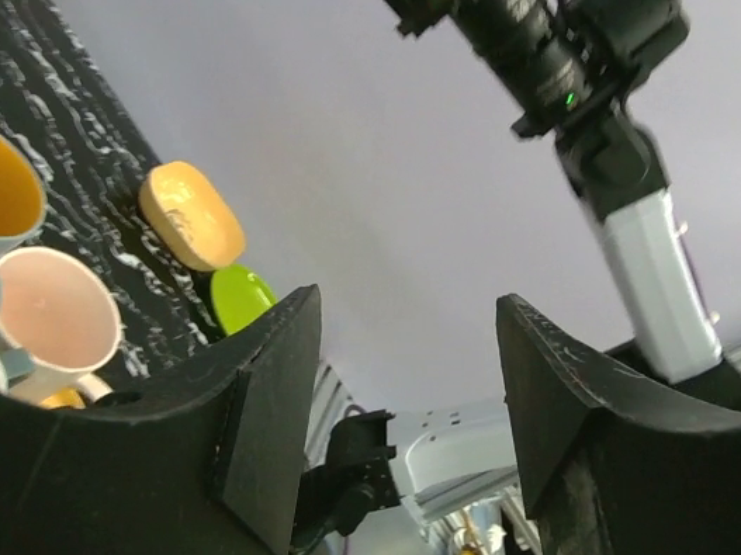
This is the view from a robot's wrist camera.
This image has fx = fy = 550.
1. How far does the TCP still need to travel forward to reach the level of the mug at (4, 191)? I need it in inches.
Around 6.0 in.
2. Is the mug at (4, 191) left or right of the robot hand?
Left.
